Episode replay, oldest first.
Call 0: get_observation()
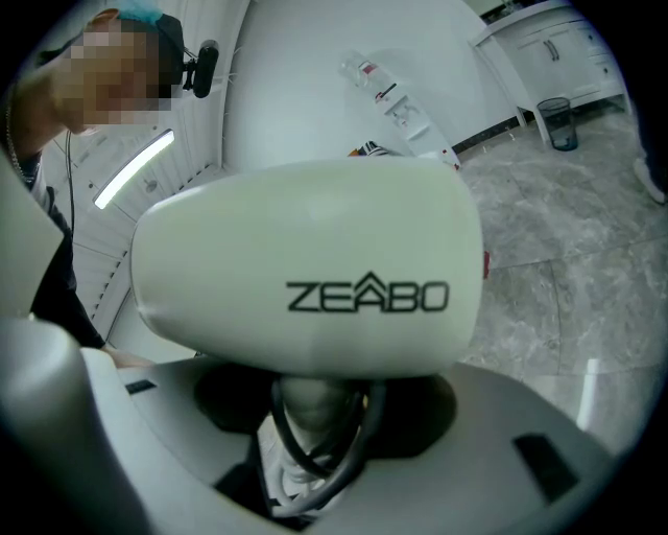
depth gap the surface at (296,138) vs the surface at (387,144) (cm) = 35.1
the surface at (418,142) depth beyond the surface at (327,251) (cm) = 94.6
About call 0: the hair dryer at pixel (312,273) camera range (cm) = 3.9
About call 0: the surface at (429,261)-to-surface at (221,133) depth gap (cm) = 185.9
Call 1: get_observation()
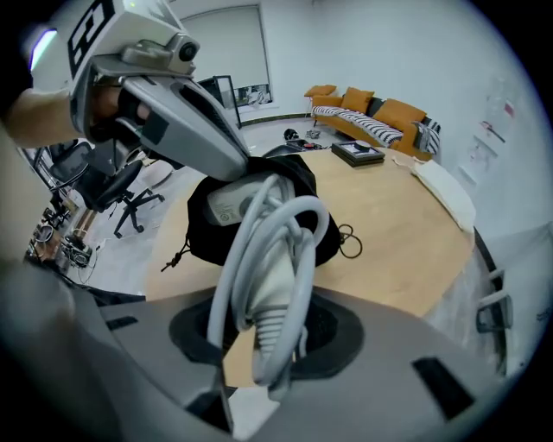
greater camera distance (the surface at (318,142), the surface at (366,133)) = surface at (318,142)
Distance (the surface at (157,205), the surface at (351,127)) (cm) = 226.0
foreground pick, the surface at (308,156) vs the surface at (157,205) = surface at (308,156)
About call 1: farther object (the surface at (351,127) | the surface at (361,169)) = surface at (351,127)
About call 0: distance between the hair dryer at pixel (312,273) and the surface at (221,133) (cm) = 341.6
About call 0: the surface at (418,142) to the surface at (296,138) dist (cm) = 149.9
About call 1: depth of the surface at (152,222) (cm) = 99.8
